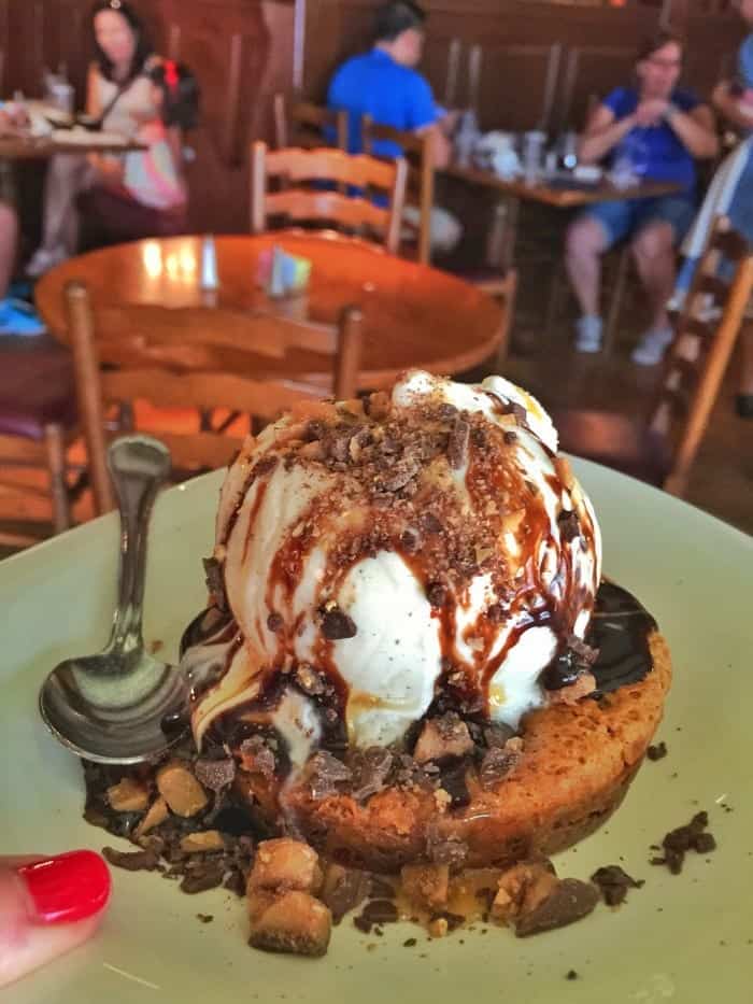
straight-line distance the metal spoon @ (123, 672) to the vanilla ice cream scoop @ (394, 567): 0.085 m.
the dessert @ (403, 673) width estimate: 0.108 m.
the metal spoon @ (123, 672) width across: 0.031 m.
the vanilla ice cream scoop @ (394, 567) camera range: 0.349 m.
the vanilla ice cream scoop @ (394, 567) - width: 0.088 m.
